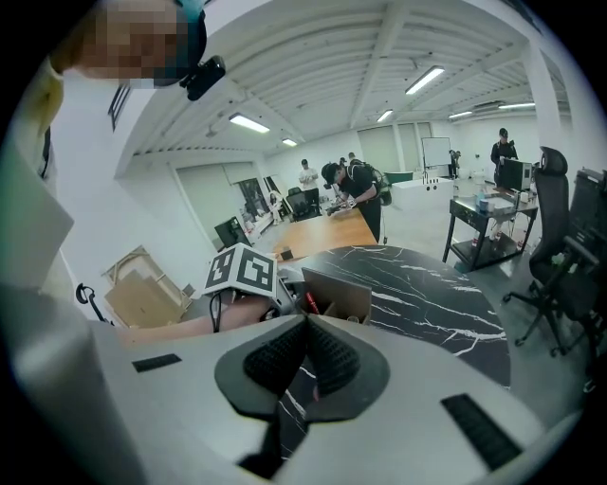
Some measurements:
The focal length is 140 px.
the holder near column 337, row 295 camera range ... 0.28 metres
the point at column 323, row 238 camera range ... 1.44 metres
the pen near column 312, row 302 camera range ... 0.32 metres
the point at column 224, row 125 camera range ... 2.20 metres
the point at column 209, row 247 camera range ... 2.93 metres
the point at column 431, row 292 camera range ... 0.33 metres
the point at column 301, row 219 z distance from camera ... 3.66 metres
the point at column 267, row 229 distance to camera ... 5.30 metres
